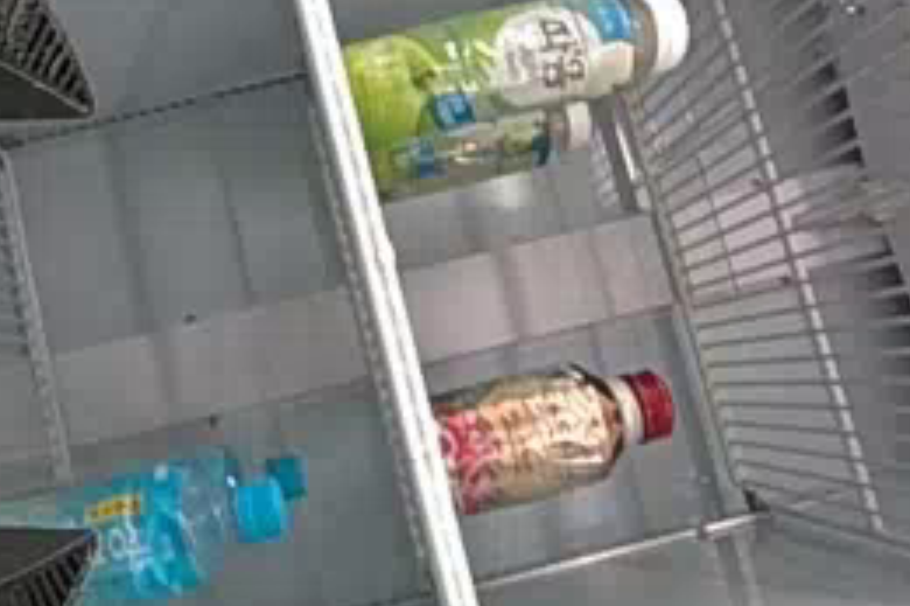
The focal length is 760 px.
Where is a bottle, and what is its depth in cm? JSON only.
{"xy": [537, 432], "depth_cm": 37.8}
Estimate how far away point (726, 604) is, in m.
0.474
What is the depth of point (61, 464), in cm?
64.8
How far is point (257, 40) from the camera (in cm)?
59.3
